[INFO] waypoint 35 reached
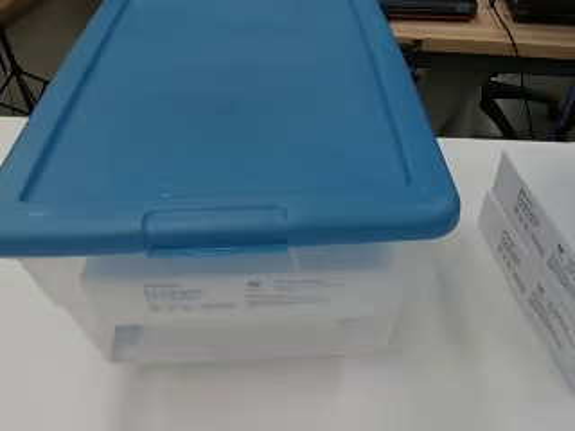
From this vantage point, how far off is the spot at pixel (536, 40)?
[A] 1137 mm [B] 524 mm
A
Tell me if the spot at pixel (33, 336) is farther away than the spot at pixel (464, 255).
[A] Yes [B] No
B
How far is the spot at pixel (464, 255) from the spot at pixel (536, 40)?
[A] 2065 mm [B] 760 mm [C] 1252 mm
B
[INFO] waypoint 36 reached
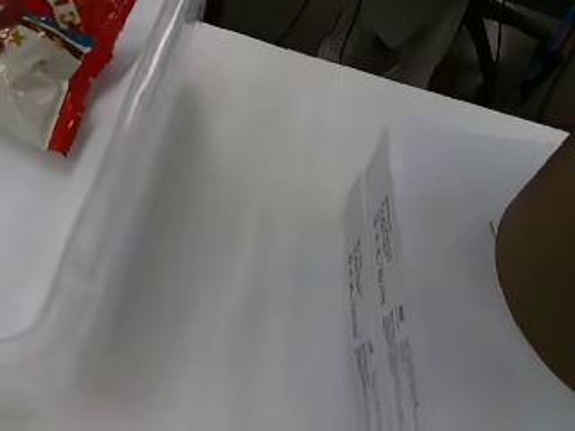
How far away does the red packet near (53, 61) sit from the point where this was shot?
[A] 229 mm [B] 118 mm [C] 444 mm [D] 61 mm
A
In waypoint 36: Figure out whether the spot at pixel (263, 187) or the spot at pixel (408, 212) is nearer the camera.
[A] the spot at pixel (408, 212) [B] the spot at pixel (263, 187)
A
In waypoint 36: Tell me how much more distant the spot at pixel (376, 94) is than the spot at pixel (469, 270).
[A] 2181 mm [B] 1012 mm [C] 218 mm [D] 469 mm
C
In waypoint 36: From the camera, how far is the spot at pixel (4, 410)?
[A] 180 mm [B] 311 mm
B
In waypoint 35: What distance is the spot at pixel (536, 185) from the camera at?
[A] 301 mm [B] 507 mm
B
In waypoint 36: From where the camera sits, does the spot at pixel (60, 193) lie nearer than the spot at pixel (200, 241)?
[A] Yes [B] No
A
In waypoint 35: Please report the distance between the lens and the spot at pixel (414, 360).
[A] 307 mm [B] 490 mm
B
